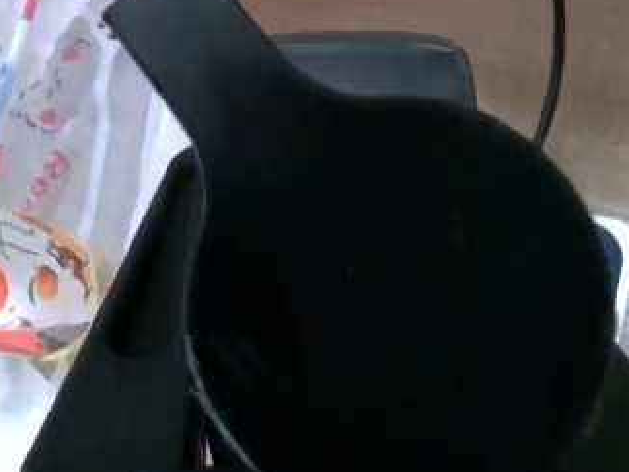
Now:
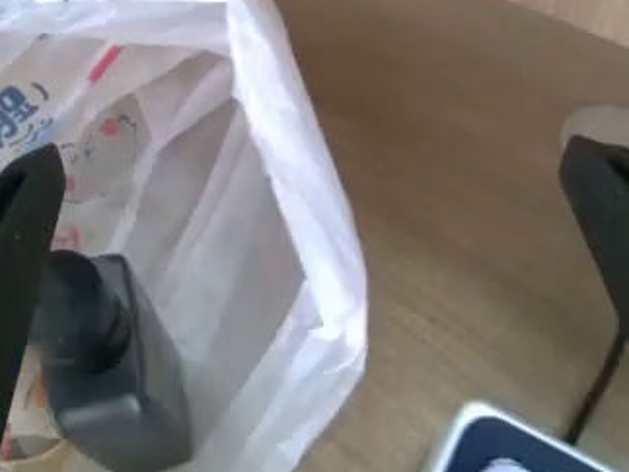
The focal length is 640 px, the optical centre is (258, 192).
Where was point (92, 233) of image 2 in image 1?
[76, 151]
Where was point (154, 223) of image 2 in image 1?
[124, 124]
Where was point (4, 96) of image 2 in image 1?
out of view
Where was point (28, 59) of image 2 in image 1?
out of view
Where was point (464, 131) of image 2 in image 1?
out of view
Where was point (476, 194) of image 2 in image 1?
out of view
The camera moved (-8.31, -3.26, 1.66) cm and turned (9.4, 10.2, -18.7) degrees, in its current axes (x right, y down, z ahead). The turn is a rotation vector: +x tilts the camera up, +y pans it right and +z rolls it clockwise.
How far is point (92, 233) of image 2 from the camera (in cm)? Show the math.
Match in image 1: (76, 151)
Lens distortion: small
With the camera's turn undone = (76, 151) rotated by (-9.4, -10.2, 18.7) degrees = (-45, 176)
Shift in x = -45 - 92 = -137 px
Pixels from centre = -45 - 258 = -303 px
Depth = (focal length * move right - pixels from centre * move ahead) / shift = (640 * (-8.31) - (-303) * 1.66) / (-137) = (-5318.4 - (-502.98)) / (-137) = -4815.42 / (-137) = 35.1 cm
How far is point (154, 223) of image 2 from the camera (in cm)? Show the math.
Match in image 1: (124, 124)
Lens distortion: small
With the camera's turn undone = (124, 124) rotated by (-9.4, -10.2, 18.7) degrees = (16, 167)
Shift in x = 16 - 154 = -138 px
Pixels from centre = 16 - 258 = -242 px
Depth = (focal length * move right - pixels from centre * move ahead) / shift = (640 * (-8.31) - (-242) * 1.66) / (-138) = (-5318.4 - (-401.72)) / (-138) = -4916.68 / (-138) = 35.6 cm
